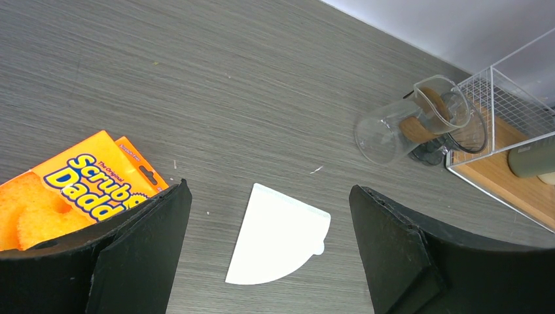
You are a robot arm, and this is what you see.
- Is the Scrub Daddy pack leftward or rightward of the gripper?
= left
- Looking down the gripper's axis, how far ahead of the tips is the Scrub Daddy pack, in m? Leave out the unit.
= 0.062
